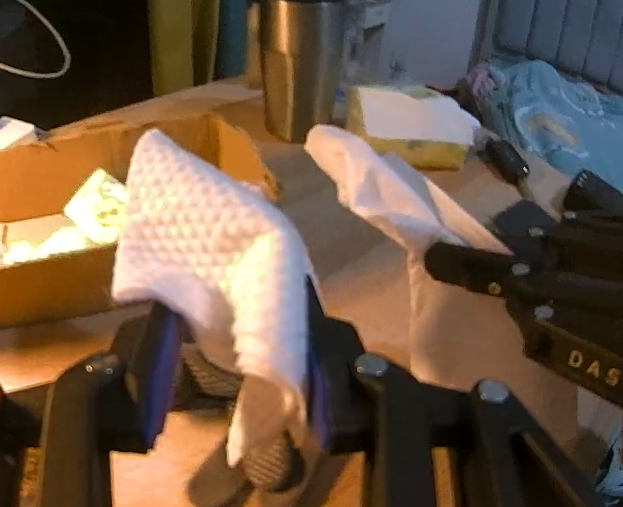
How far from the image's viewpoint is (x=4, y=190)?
0.839ft

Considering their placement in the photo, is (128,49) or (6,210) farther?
(128,49)

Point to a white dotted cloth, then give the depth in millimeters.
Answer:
(204,234), 95 millimeters

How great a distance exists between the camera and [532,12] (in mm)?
1503

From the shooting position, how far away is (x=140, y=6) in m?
0.814

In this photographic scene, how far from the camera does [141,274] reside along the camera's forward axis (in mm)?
96

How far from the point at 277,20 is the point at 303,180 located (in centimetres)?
15.1

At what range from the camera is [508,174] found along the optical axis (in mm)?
406

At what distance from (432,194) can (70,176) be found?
0.876ft

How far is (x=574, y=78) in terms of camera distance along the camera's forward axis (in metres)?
1.627

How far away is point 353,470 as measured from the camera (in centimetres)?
19.8

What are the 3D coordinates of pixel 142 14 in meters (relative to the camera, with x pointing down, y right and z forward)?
(-0.597, -0.411, 0.833)

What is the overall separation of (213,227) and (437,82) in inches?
85.65

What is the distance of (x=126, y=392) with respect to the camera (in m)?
0.074

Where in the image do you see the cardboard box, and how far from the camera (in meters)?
(17,289), 0.189 meters

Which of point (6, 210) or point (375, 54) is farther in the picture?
point (375, 54)

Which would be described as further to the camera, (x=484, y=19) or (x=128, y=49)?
(x=484, y=19)

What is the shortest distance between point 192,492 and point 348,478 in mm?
79

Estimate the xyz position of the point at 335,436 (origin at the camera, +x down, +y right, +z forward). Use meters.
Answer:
(0.034, 0.006, 0.071)
